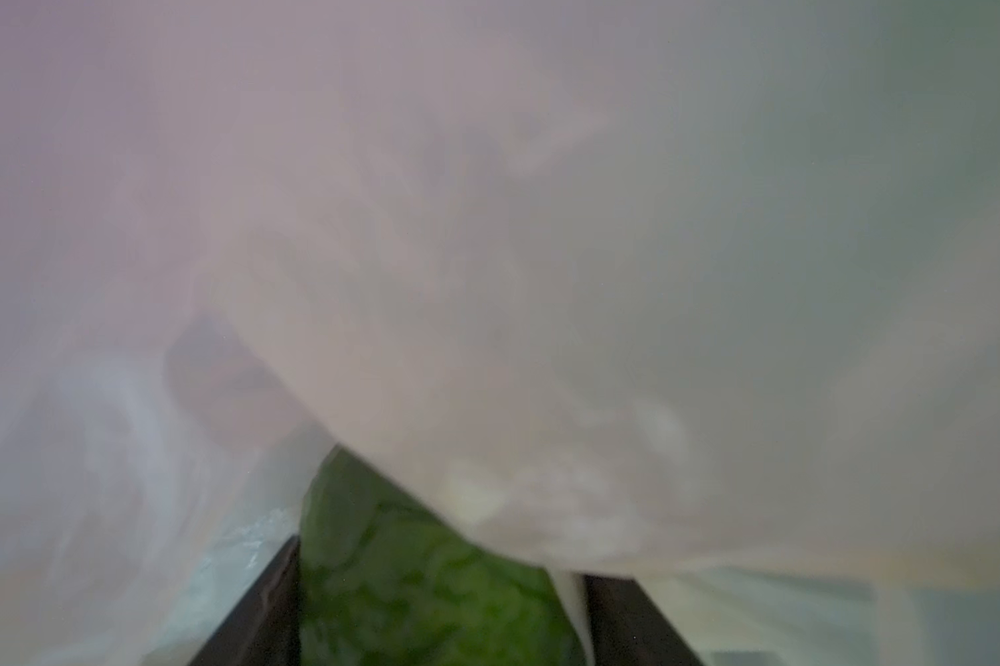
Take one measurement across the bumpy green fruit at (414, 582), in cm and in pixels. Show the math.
Physical span ≈ 4.4 cm
Endpoints: (301, 582), (551, 582)
Apparent span = 551 - 301 = 250 px
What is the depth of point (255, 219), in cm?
16.8
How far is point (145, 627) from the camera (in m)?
0.13
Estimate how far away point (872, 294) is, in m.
0.14
